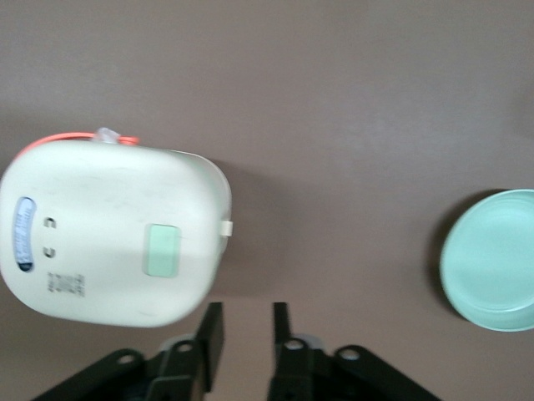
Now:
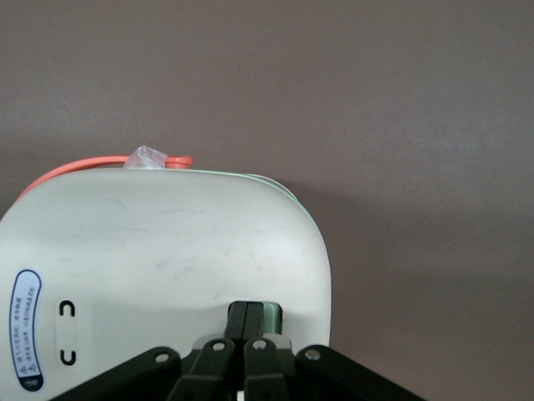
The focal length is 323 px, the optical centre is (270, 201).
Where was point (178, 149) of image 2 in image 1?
[138, 129]
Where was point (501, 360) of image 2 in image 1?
[371, 304]
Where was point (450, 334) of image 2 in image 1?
[335, 284]
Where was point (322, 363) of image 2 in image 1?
on the gripper
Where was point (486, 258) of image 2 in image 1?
[364, 229]
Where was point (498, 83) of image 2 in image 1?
[380, 101]
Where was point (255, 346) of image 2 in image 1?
on the gripper
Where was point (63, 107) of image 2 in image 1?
[50, 89]
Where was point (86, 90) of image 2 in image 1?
[69, 78]
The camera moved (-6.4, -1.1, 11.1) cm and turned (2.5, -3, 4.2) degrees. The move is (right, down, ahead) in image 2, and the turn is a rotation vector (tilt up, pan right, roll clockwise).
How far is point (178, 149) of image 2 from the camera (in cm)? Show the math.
In image 1: (138, 129)
Lens distortion: small
Without the rotation = (138, 129) rotated by (-2.5, 3, -4.2) degrees = (154, 154)
Parallax in x = 154 − 178 = -24 px
Pixels from centre = 154 − 270 = -116 px
Depth = (focal length × move right − pixels from centre × move ahead) / parallax = (323 × (-6.4) − (-116) × 11.1) / (-24) = (-2067.2 − (-1287.6)) / (-24) = -779.6 / (-24) = 32.5 cm
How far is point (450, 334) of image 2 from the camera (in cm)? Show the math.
In image 1: (335, 284)
Lens distortion: small
Without the rotation = (335, 284) rotated by (-2.5, 3, -4.2) degrees = (360, 295)
Parallax in x = 360 − 450 = -90 px
Pixels from centre = 360 − 270 = 90 px
Depth = (focal length × move right − pixels from centre × move ahead) / parallax = (323 × (-6.4) − 90 × 11.1) / (-90) = (-2067.2 − 999) / (-90) = -3066.2 / (-90) = 34.1 cm
